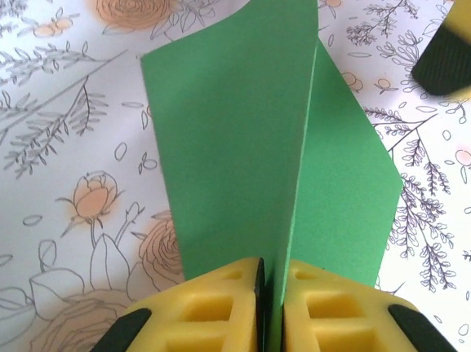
fingertips to the paper @ [236, 148] along approach axis (cm) = 5
required lateral move for the paper @ [236, 148] = left
Up/down to aim the gripper at the paper @ [236, 148] (camera frame) = up
